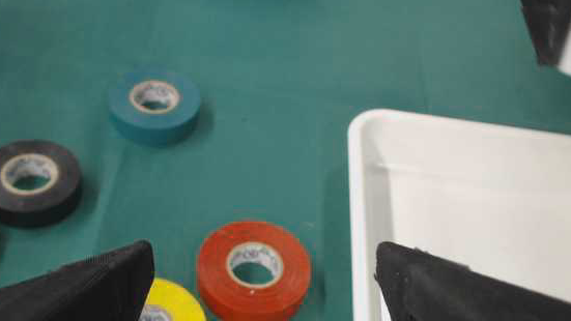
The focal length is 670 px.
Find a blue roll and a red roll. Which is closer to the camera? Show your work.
Blue roll: pixel (154, 101), depth ≈ 51.8 cm
Red roll: pixel (247, 304), depth ≈ 40.4 cm
Depths: 40.4 < 51.8
Closer: red roll
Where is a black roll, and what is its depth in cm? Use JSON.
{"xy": [19, 206], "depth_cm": 42.5}
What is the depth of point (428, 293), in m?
0.119
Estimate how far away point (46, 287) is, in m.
0.113
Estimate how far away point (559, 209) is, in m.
0.516
